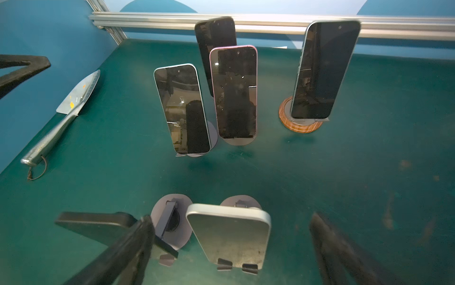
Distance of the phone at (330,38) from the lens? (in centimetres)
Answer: 22.6
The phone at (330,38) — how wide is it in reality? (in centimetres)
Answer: 7.4
